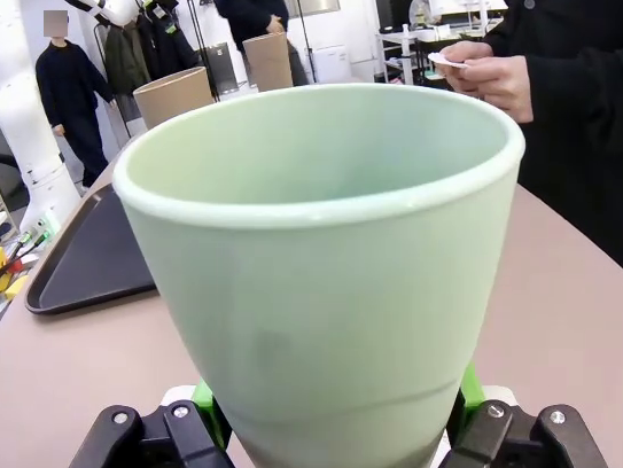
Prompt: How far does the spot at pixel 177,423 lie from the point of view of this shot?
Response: 9.5 cm.

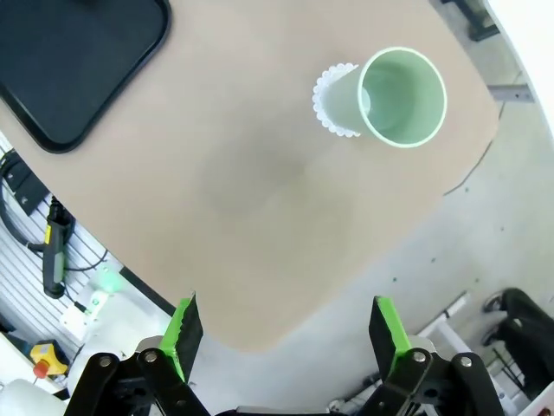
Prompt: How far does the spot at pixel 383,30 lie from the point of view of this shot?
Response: 35.9 cm.

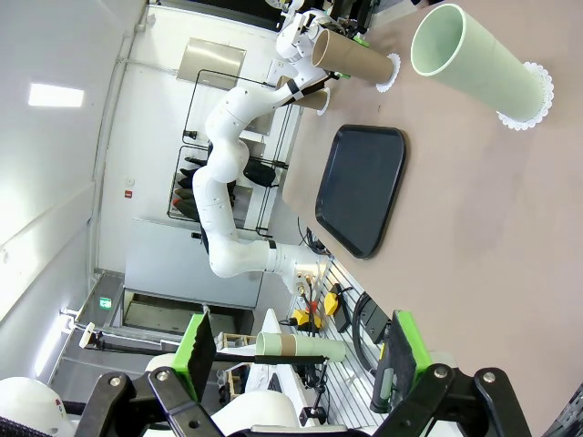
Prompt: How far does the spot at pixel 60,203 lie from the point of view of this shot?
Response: 270.2 cm.

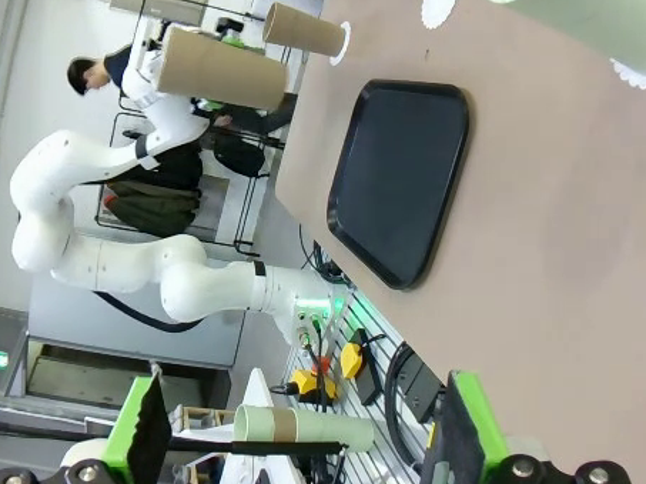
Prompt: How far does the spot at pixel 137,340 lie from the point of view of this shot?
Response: 437.0 cm.

